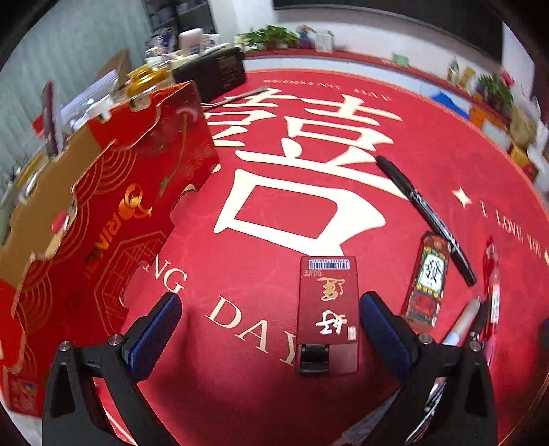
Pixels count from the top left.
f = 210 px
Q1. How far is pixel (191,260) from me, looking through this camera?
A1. 0.143 metres.

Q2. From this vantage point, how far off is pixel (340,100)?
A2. 0.262 metres.

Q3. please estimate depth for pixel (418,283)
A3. 0.101 metres.

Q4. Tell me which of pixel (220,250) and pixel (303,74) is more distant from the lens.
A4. Pixel (303,74).

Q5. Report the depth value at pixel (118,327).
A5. 0.115 metres.

